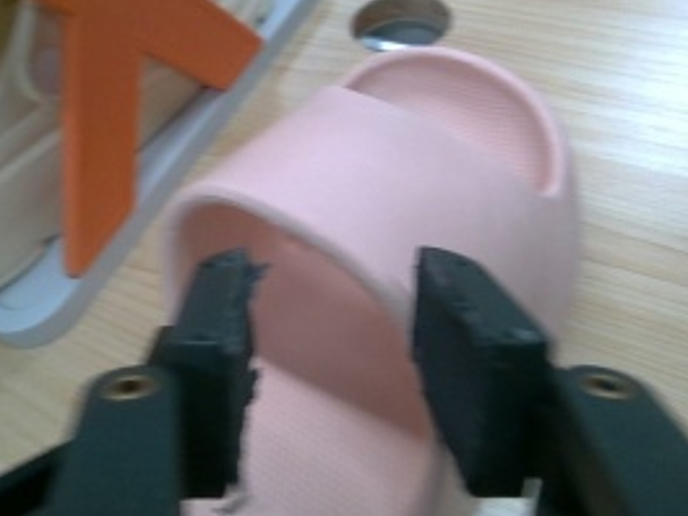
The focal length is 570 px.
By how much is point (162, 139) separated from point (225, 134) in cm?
2.9

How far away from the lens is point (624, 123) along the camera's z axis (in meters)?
0.24

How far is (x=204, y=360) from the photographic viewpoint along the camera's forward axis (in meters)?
0.07

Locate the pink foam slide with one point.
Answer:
(415, 215)

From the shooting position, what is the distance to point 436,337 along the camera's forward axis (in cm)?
9.0

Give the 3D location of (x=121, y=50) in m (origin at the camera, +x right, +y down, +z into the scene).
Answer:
(-0.077, -0.071, 0.188)

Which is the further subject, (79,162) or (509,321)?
(79,162)

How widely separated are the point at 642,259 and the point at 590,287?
0.02m

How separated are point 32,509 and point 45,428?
144 millimetres

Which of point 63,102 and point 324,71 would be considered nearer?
point 63,102

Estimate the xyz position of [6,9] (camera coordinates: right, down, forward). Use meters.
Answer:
(-0.146, -0.108, 0.232)

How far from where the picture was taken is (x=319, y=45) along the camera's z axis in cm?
28.7

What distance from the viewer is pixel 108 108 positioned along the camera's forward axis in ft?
0.62

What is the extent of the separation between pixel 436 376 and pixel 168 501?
1.95 inches

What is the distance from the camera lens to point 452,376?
0.08 meters

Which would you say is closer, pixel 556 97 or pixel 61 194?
pixel 61 194

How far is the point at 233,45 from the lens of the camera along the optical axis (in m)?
0.25

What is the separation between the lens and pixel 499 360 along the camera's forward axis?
0.07 meters
